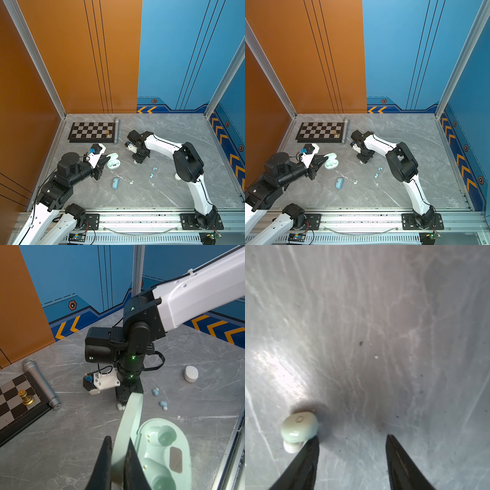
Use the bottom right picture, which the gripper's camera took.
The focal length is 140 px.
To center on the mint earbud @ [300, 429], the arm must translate left.
